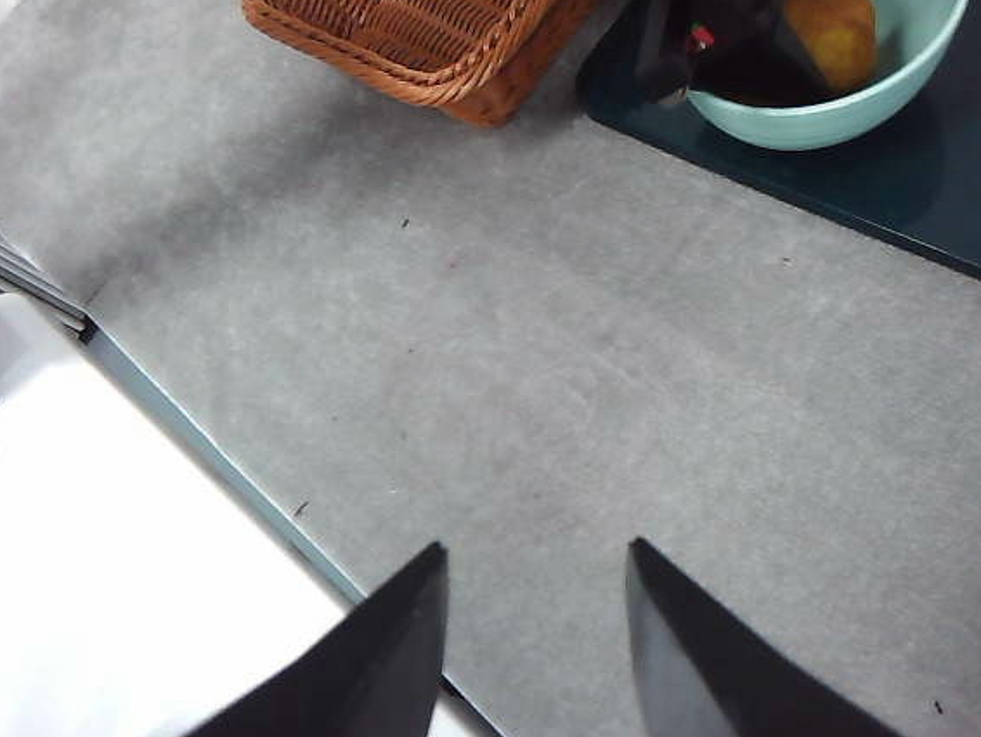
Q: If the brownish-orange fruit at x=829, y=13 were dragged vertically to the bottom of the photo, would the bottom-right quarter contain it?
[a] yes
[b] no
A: [a]
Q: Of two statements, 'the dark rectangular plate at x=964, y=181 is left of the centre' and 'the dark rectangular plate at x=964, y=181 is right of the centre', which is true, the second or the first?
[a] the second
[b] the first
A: [a]
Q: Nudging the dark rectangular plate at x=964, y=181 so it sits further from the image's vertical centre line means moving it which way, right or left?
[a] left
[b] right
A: [b]
